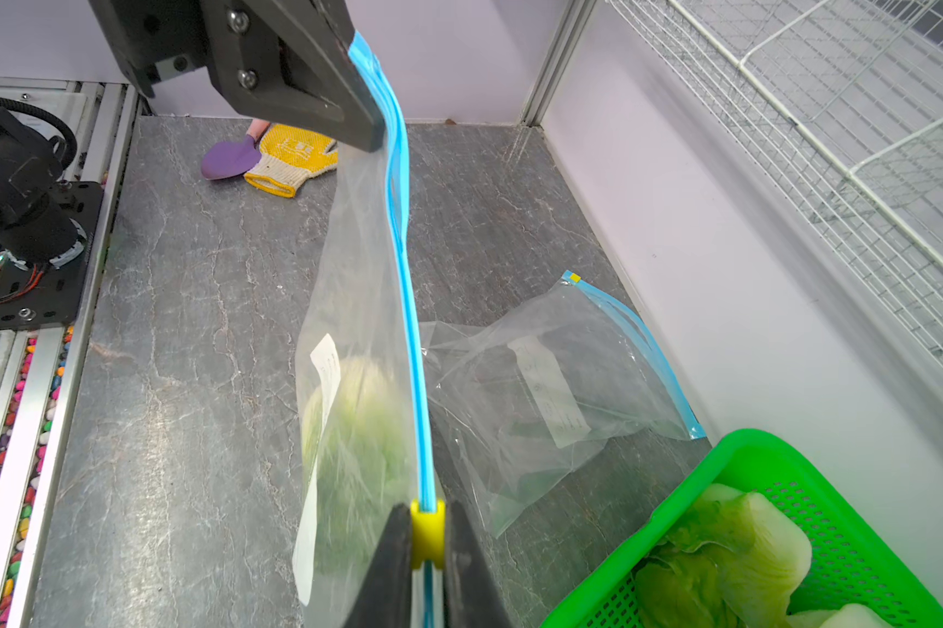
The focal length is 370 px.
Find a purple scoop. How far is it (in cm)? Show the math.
Location: (229, 158)
Edges: (203, 176), (262, 137)
Apparent size = √((262 − 203)² + (176 − 137)²) = 71 px
Actual size ≈ 10.9 cm
Distance = focal length × actual size / apparent size = 370 × 10.9 / 71 = 56.8 cm
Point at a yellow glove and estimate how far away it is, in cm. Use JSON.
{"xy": [291, 157], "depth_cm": 56.8}
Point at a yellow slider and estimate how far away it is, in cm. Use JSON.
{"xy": [426, 532], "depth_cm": 8.4}
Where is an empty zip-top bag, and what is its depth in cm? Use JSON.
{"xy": [548, 385], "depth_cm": 46.9}
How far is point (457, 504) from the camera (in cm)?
9.4
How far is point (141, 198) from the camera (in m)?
0.489
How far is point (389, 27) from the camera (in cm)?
59.1
